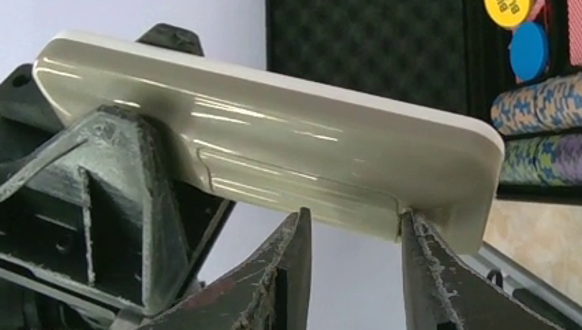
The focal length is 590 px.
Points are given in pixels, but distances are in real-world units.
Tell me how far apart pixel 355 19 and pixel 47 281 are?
433 mm

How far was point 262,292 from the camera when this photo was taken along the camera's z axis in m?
0.094

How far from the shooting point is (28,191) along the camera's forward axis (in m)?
0.206

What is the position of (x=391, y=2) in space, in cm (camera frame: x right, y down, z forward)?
(10.1, -16.3, 57.9)

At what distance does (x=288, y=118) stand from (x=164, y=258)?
70mm

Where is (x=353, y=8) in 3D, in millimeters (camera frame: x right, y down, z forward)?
(64, -157, 586)

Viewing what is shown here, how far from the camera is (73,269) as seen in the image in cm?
20.9

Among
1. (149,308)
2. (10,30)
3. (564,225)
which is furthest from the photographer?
(10,30)

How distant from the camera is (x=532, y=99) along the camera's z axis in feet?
1.451

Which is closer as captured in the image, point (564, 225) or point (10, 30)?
point (564, 225)

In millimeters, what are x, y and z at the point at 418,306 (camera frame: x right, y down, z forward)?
(23, 25, 105)

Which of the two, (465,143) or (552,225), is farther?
(552,225)

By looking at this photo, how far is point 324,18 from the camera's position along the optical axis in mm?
592

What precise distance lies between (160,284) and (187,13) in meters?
0.499

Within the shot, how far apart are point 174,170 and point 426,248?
0.093m

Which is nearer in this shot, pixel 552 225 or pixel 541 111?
pixel 541 111

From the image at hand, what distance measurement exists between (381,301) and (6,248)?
1.993 ft

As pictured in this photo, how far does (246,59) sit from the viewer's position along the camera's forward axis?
665mm

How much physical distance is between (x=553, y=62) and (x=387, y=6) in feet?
0.614

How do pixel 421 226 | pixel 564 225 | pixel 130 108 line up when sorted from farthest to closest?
pixel 564 225, pixel 130 108, pixel 421 226

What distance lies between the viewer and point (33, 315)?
0.290 meters

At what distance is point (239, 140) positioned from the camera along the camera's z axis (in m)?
0.159

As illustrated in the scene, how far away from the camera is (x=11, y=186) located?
0.189 m
